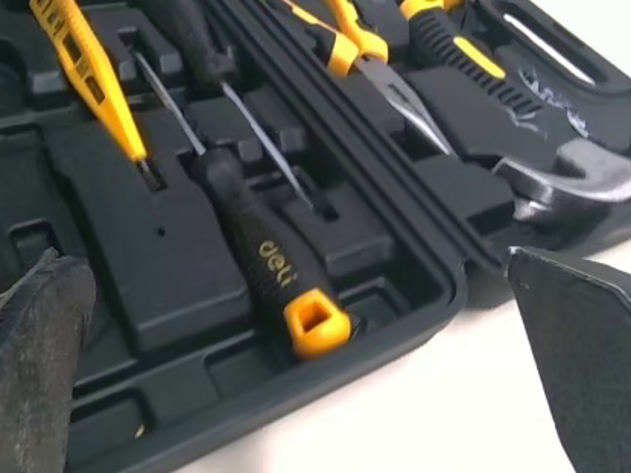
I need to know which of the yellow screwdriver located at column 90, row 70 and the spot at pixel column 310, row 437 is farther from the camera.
The yellow screwdriver located at column 90, row 70
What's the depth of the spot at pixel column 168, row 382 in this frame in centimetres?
17.2 cm
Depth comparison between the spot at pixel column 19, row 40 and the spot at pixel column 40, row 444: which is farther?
The spot at pixel column 19, row 40
